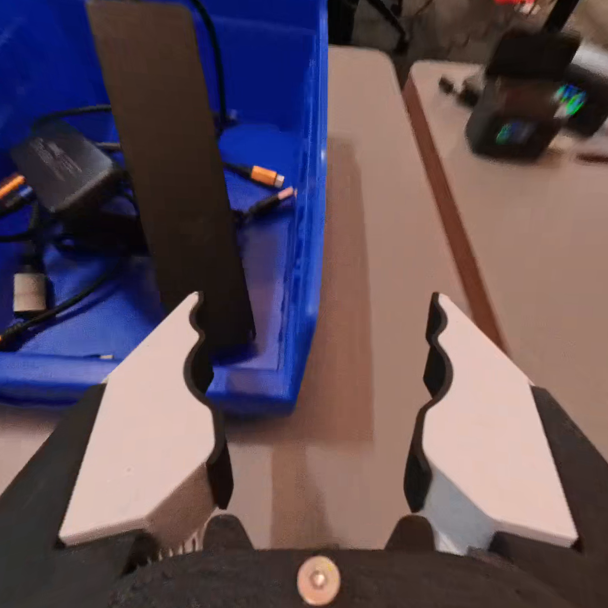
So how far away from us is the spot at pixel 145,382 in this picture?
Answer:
Around 88 mm.
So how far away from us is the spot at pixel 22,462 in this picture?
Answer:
Around 190 mm.
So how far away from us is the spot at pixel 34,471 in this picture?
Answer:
Around 68 mm.
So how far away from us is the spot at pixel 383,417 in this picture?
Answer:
Around 217 mm.
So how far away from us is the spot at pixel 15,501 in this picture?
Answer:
Around 63 mm.
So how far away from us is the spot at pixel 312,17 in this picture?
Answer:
Around 291 mm.
